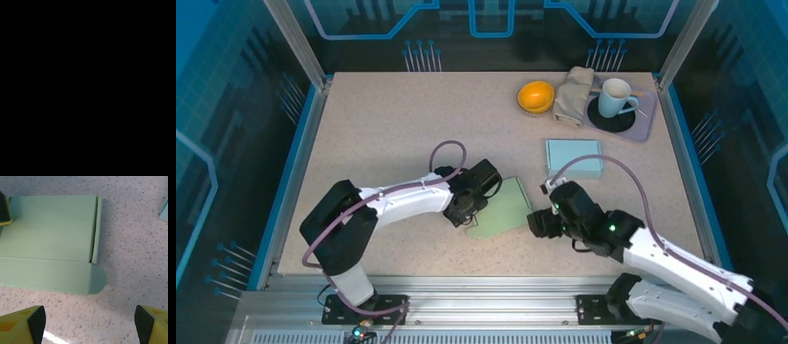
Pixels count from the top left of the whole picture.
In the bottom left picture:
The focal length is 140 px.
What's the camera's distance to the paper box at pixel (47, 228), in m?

0.200 meters.

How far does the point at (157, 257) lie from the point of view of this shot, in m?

0.202 meters.

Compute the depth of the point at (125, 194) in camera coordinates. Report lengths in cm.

23.7 centimeters.

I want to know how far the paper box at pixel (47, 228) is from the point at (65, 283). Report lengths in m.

0.087 meters.

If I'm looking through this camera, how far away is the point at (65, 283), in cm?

16.8 centimeters.

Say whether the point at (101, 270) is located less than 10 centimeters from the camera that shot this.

No.

